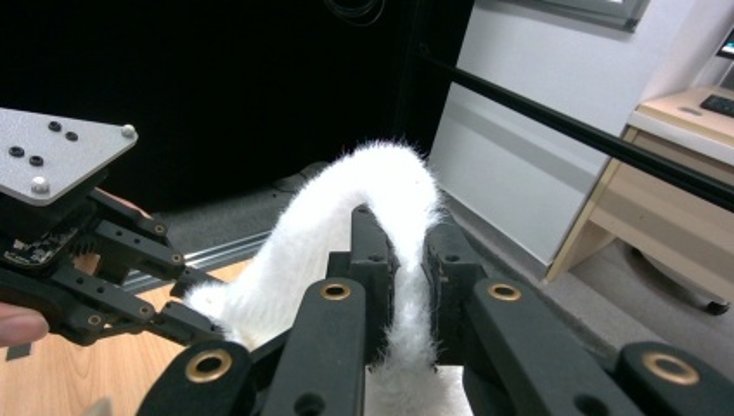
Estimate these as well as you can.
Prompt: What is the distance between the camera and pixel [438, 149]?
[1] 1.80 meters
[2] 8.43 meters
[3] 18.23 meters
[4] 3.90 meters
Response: [1]

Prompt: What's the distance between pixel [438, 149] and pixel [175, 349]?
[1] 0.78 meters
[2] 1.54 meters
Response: [2]

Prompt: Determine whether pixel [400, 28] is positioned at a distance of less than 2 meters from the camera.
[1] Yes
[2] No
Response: [1]

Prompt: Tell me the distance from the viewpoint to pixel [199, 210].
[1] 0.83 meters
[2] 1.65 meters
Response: [2]

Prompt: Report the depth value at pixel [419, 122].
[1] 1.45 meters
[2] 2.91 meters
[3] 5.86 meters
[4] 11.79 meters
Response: [1]

